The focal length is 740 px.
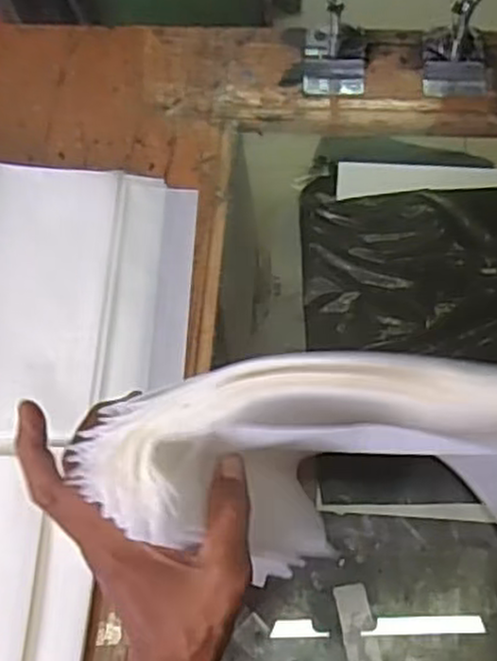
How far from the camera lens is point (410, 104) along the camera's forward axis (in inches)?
27.93

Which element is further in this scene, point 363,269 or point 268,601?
point 363,269

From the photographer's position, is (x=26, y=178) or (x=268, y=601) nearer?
(x=268, y=601)

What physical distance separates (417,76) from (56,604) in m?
0.574

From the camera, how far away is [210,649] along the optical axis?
373 mm

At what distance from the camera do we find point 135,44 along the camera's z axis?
75.8 cm

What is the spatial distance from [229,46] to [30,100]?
8.04 inches

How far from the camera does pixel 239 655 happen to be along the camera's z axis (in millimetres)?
559

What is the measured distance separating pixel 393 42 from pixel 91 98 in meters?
0.306

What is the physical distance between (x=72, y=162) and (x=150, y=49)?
5.63 inches

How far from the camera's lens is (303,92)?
0.727 meters

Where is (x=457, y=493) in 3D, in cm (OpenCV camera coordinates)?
(16.9, 13.1, 58.4)

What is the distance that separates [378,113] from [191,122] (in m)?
0.181

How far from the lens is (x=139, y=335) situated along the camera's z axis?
25.37 inches

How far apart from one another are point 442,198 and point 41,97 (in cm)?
40.3

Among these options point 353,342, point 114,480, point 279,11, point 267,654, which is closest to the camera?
point 114,480

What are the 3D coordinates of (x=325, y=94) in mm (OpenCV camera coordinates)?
(76, -229, 723)

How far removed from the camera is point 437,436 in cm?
38.4

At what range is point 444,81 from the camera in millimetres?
712

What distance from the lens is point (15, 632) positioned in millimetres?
552

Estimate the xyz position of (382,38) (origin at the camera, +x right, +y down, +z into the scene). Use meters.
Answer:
(0.135, -0.294, 0.744)

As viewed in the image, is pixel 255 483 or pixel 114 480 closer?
pixel 114 480

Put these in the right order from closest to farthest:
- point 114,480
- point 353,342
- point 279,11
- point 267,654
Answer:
point 114,480
point 267,654
point 353,342
point 279,11
